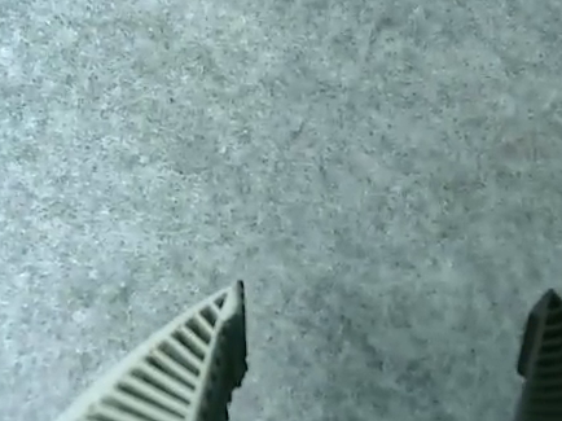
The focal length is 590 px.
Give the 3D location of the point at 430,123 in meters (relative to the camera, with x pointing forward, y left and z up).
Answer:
(0.174, -0.045, 0.026)

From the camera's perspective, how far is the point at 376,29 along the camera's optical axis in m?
0.179

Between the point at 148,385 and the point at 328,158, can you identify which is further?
the point at 328,158

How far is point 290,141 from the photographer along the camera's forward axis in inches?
6.70

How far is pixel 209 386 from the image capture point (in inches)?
3.84

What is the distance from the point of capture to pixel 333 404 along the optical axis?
0.160 metres

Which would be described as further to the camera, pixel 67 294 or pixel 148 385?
pixel 67 294

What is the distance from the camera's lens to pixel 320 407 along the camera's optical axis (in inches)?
6.29

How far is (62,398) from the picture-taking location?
157mm

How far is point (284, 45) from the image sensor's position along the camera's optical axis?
0.576 ft

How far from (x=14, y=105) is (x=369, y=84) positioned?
10.2 cm

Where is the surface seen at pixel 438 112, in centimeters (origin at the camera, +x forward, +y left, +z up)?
(17.5, -4.7, 3.0)

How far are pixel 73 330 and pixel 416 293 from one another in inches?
3.73

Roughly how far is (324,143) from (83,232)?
0.236 ft

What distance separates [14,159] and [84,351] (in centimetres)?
5.6

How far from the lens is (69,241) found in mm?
164

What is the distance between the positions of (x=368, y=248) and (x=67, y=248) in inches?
3.28

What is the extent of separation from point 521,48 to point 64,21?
138 millimetres

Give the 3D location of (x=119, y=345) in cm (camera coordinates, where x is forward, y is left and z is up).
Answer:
(16.0, 4.3, -3.6)

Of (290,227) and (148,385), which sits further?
(290,227)

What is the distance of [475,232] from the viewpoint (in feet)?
0.557
